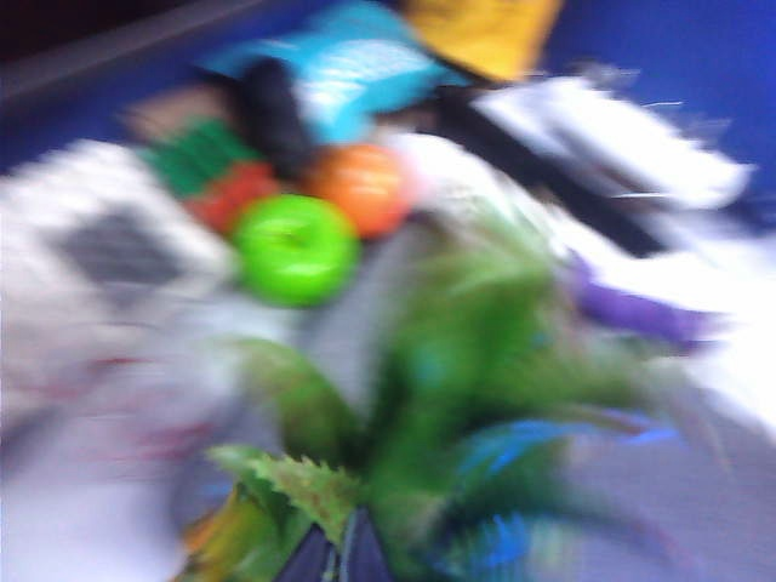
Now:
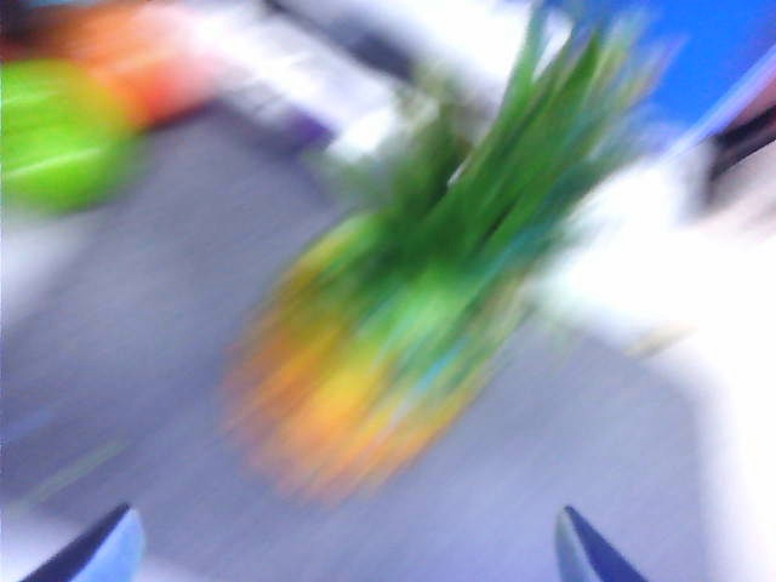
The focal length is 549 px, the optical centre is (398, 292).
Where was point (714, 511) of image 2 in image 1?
out of view
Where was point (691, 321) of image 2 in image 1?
out of view
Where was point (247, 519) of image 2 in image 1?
out of view
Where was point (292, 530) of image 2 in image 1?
out of view
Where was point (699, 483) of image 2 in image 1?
out of view
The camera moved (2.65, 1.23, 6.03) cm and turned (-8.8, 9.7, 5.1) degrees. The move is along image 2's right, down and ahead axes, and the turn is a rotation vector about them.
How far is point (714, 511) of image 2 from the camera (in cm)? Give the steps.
Match in image 1: out of view, so can't triangulate
Depth ≈ 32.7 cm
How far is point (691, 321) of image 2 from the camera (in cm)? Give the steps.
Match in image 1: out of view, so can't triangulate
Depth ≈ 40.3 cm
